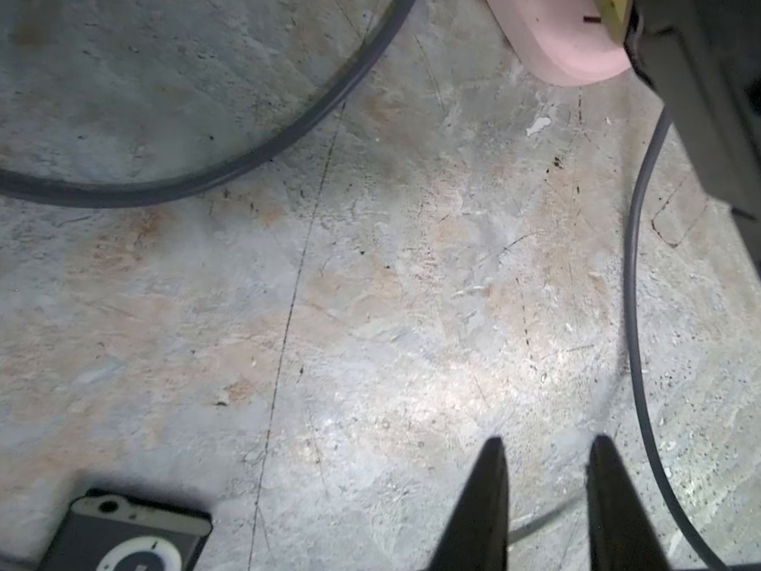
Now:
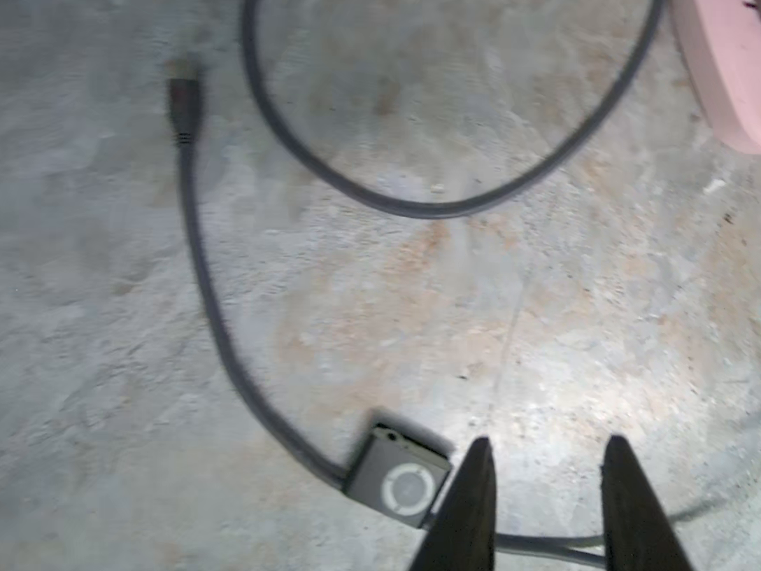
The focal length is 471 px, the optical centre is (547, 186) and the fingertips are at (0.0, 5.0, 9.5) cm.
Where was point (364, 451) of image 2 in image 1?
[57, 537]
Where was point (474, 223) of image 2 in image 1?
[212, 196]
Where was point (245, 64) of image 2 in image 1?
out of view
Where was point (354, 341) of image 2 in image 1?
[32, 383]
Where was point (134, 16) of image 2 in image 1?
out of view
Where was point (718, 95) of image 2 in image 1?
[510, 12]
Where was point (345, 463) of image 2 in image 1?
[36, 555]
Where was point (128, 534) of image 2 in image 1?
out of view
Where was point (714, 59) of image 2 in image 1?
out of view
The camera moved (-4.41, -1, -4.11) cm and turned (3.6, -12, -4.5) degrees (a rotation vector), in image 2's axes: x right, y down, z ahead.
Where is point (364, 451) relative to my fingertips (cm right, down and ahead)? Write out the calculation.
Same point in image 1: (57, 537)
Lens distortion: small
With the camera's turn undone = (57, 537) rotated by (-3.6, 12, 4.5) degrees = (191, 487)
Parallax in x = 191 - 364 = -173 px
Pixels from centre = 191 - 547 = -356 px
Depth = (focal length * move right - pixels from centre * move ahead) / parallax = (471 * (-4.41) - (-356) * (-4.11)) / (-173) = (-2077.11 - 1463.16) / (-173) = -3540.27 / (-173) = 20.5 cm
Right of the camera ≈ -7.9 cm
Down from the camera ≈ 10.8 cm
Offset = (right, down, depth) - fingertips = (-7.9, 10.8, 20.5) - (0.0, 5.0, 9.5) = (-7.9, 5.8, 11.0) cm
Would the fingertips close on that exact spot? no
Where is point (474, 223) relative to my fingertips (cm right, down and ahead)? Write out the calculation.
Same point in image 1: (212, 196)
Lens distortion: small
With the camera's turn undone = (212, 196) rotated by (-3.6, 12, 4.5) degrees = (342, 203)
Parallax in x = 342 - 474 = -132 px
Pixels from centre = 342 - 547 = -205 px
Depth = (focal length * move right - pixels from centre * move ahead) / parallax = (471 * (-4.41) - (-205) * (-4.11)) / (-132) = (-2077.11 - 842.55) / (-132) = -2919.66 / (-132) = 22.1 cm
Right of the camera = (x - centre x) * depth / focal length = (474 - 547) * 22.1 / 471 = -3.4 cm
Down from the camera = (y - centre y) * depth / focal length = (223 - 186) * 22.1 / 471 = 1.7 cm
Offset = (right, down, depth) - fingertips = (-3.4, 1.7, 22.1) - (0.0, 5.0, 9.5) = (-3.4, -3.3, 12.6) cm
Would the fingertips close on that exact spot? no
